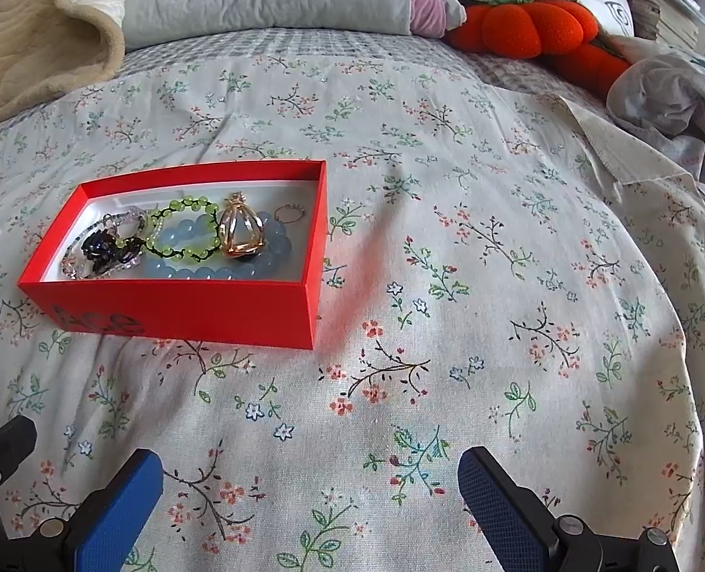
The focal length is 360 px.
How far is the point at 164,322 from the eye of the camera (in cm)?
17.2

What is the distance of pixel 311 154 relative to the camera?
29.8 cm

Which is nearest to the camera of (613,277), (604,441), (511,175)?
(604,441)

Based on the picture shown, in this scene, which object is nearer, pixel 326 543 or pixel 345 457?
pixel 326 543

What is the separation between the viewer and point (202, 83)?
1.233ft

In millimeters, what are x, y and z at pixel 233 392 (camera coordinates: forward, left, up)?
(168, 60, -53)

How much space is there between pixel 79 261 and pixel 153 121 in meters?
0.280

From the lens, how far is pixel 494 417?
17.3 cm

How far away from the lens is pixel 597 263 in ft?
0.829

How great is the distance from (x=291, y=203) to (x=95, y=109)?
0.419 metres

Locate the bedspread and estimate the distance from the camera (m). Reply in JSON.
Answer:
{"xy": [455, 347], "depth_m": 0.199}

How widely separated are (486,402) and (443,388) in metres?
0.026

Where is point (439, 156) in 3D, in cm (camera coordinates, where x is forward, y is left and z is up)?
(32.8, -8.6, 12.9)

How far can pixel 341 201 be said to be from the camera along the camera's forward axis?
0.264 m

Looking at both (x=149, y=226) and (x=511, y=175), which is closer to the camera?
(x=149, y=226)

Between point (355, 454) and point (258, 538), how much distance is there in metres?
0.061

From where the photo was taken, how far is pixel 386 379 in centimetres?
18.2

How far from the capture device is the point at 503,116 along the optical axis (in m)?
0.394
